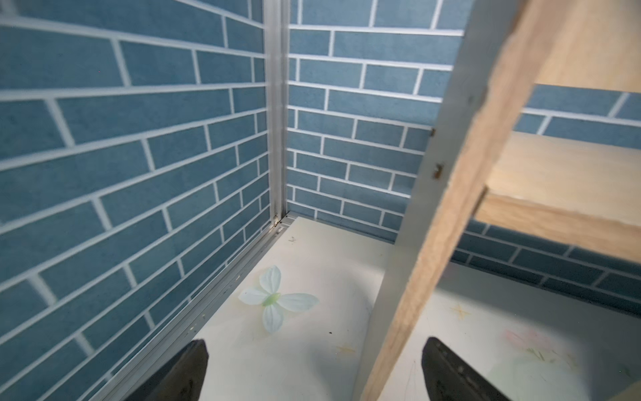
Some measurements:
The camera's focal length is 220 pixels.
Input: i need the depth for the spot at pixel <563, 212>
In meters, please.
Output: 0.069 meters
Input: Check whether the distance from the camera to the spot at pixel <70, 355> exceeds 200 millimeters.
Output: yes
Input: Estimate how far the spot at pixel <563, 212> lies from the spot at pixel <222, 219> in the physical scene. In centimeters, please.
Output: 42.3 centimeters
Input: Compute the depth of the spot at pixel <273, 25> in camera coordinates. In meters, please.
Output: 0.387 meters
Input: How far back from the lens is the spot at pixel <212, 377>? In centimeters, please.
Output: 25.5 centimeters
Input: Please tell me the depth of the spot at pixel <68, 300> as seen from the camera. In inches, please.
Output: 8.7 inches
